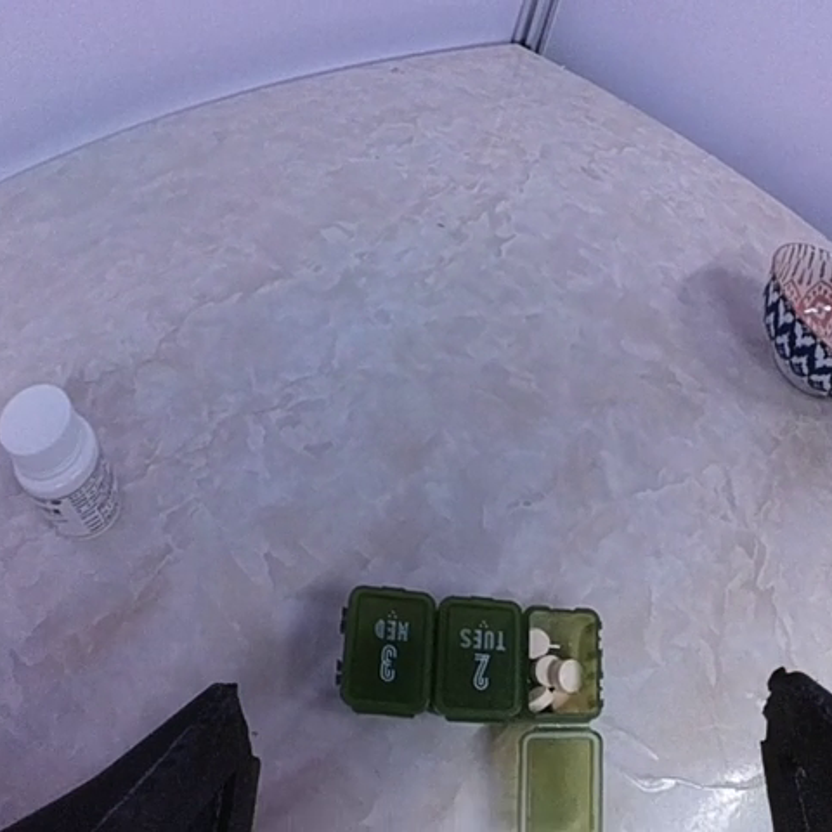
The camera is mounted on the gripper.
**Question:** Suppose a check flags an error unless the white bottle at (59, 467) sits left of the gripper from the camera's view. Would the check pass?
**Answer:** yes

**Question:** As the camera sees it, are both 'the gripper isn't left of the white bottle at (59, 467)' and 'the white bottle at (59, 467) isn't right of the gripper' true?
**Answer:** yes

